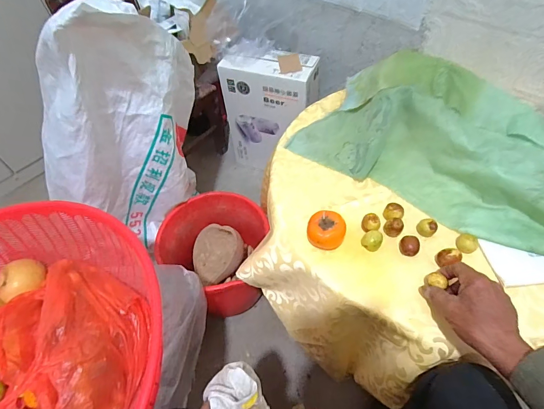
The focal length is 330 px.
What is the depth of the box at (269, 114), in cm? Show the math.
Opposite edges: (264, 55), (263, 168)
Actual size ~ 36.7 cm
Size in pixels = sqrt((264 - 263)**2 + (168 - 55)**2) = 113 px
Depth = focal length * actual size / size in pixels = 330 * 36.7 / 113 = 107.2 cm
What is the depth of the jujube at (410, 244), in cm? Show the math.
Opposite edges: (409, 235), (409, 256)
Actual size ~ 3.3 cm
Size in pixels = 256 - 235 = 21 px
Depth = focal length * actual size / size in pixels = 330 * 3.3 / 21 = 51.9 cm
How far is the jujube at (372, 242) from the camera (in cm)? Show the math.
Opposite edges: (360, 240), (382, 240)
Actual size ~ 3.5 cm
Size in pixels = 382 - 360 = 22 px
Depth = focal length * actual size / size in pixels = 330 * 3.5 / 22 = 52.5 cm
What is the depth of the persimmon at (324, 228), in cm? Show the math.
Opposite edges: (327, 210), (327, 250)
Actual size ~ 6.3 cm
Size in pixels = 250 - 210 = 40 px
Depth = focal length * actual size / size in pixels = 330 * 6.3 / 40 = 52.0 cm
